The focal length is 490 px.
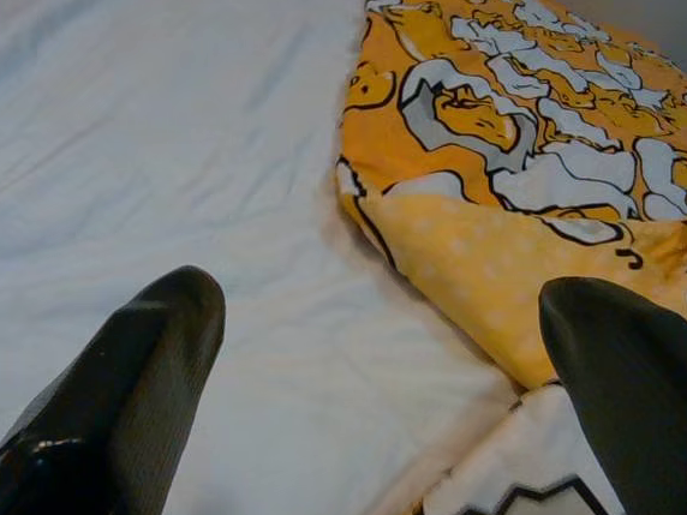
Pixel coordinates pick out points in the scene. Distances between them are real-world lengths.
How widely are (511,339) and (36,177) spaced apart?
1.006 ft

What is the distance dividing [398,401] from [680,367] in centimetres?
22.1

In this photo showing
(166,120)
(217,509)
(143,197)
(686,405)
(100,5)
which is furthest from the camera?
(100,5)

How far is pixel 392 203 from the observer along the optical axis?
33.3cm

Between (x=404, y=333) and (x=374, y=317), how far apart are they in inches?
0.83

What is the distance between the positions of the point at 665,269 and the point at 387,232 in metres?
0.206

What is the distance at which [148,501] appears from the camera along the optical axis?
0.069m

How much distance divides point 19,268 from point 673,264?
1.377ft

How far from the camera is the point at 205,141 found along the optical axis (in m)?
0.378

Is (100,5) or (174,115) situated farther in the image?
(100,5)

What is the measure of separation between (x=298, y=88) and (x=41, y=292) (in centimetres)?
30.7

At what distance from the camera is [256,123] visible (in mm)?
415

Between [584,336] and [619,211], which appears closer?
[584,336]

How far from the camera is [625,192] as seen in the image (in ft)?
1.683

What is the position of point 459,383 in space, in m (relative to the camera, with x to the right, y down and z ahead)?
(0.069, 0.075, 0.293)

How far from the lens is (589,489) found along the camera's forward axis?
24.2cm

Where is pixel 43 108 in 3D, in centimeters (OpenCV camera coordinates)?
(-21.1, -10.5, 34.5)

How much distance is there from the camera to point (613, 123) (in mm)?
651

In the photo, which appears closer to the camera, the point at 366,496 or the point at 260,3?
the point at 366,496

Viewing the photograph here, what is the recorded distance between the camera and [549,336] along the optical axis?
103 millimetres

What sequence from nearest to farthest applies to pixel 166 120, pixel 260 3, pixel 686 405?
pixel 686 405
pixel 166 120
pixel 260 3

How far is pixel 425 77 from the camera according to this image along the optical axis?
54.8 cm

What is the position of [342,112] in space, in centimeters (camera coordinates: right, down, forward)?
(-0.1, -13.8, 46.8)
